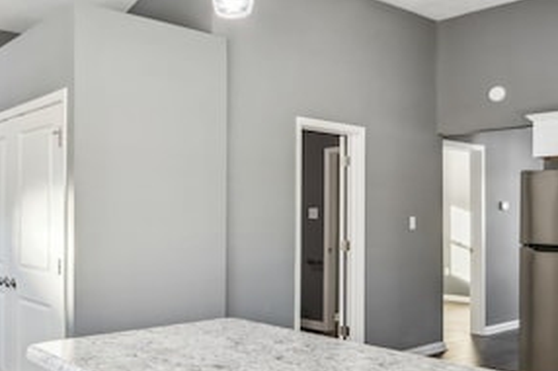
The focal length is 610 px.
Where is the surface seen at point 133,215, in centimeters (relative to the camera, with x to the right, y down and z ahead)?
(-82, 17, 333)

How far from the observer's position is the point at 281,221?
4241mm

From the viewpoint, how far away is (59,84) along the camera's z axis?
3.25 metres

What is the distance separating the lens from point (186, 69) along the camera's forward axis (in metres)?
3.62

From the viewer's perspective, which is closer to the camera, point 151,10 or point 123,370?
point 123,370

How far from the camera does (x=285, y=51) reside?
14.3 feet

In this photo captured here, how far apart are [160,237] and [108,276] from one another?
397 mm

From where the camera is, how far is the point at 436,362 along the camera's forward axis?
73.7 inches

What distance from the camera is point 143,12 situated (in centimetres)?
435

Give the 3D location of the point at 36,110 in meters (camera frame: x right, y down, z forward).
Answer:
(-1.44, -0.45, 3.45)

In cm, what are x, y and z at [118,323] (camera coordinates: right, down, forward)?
(-89, 76, 325)

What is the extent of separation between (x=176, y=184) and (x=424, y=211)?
108 inches

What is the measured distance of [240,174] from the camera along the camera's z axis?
399cm

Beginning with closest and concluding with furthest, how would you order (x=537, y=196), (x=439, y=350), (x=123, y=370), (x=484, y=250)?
(x=123, y=370) → (x=537, y=196) → (x=439, y=350) → (x=484, y=250)

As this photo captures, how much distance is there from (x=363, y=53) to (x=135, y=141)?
2335mm

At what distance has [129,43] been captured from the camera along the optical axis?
11.0ft

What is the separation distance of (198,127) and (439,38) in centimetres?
296

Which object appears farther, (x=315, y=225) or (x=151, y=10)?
(x=315, y=225)

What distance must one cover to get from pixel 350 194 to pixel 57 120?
97.8 inches

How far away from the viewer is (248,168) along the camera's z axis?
4.04 meters

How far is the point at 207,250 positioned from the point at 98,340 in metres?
1.73

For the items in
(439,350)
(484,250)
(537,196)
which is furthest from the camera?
(484,250)

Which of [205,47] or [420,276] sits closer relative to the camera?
[205,47]
